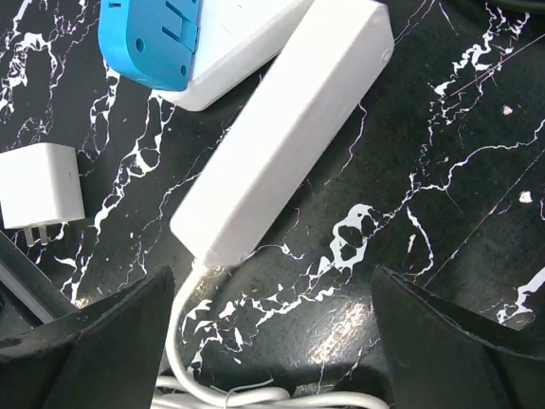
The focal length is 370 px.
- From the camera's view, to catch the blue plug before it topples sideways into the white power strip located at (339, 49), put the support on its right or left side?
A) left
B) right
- B)
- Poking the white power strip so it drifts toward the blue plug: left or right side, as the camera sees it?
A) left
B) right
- B)
